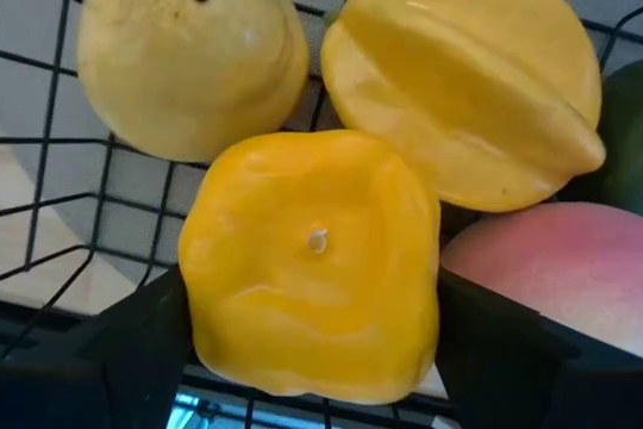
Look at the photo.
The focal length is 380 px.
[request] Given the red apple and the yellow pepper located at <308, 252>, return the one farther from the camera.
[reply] red apple
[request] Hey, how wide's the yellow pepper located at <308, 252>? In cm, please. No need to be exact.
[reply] 6
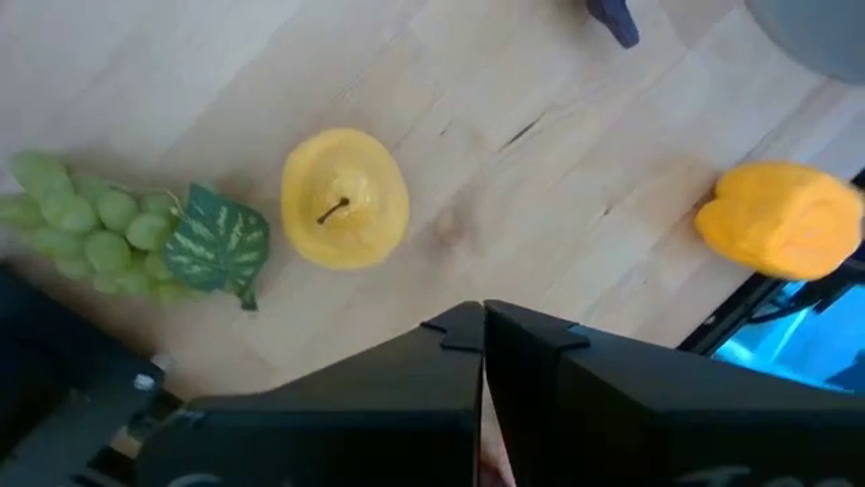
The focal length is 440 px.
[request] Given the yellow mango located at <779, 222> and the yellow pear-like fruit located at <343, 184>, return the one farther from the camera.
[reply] yellow mango
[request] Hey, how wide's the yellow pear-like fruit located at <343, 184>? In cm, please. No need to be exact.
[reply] 7
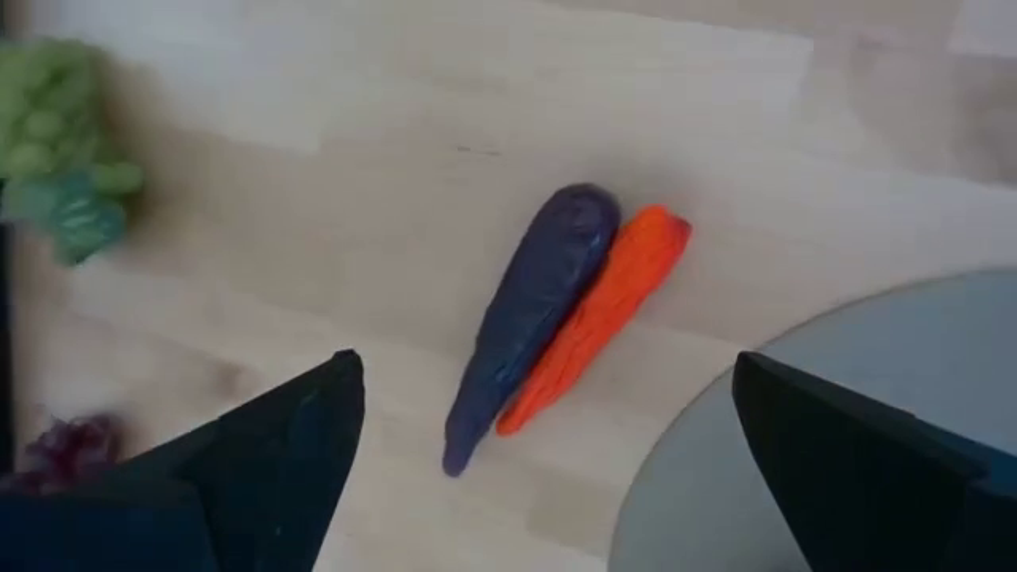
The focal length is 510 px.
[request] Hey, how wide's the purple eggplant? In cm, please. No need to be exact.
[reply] 3
